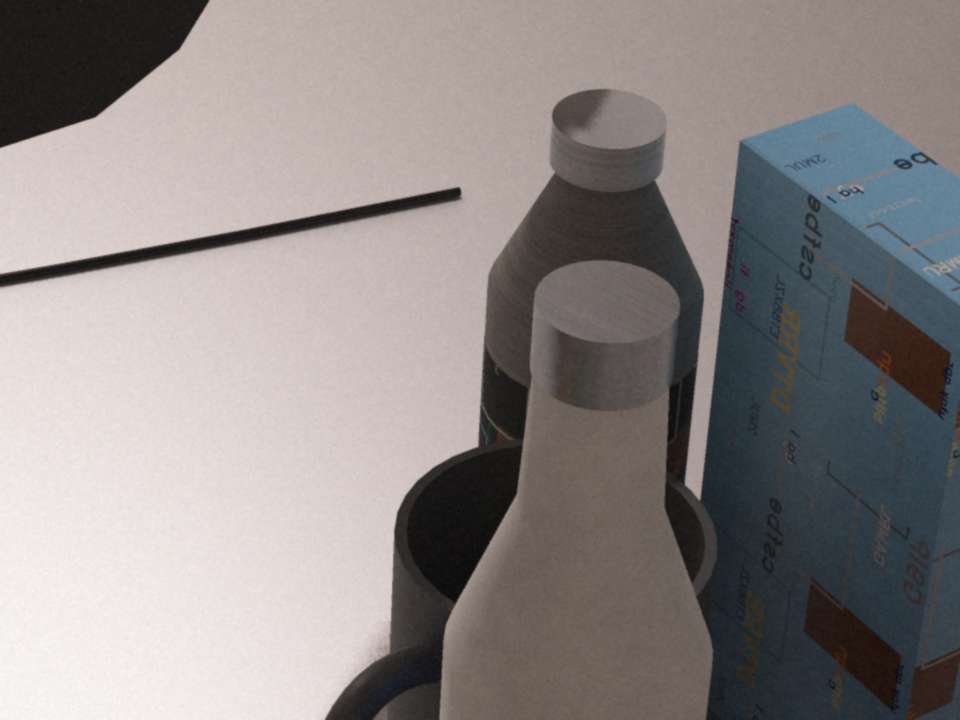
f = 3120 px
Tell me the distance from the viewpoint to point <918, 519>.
Its depth is about 77.1 cm.
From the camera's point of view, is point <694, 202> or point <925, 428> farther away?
Point <694, 202> is deeper.
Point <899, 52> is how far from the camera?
Maybe 119.6 cm.
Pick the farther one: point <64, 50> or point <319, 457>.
Point <319, 457> is farther.
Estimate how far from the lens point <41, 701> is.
Estimated at 87.5 cm.
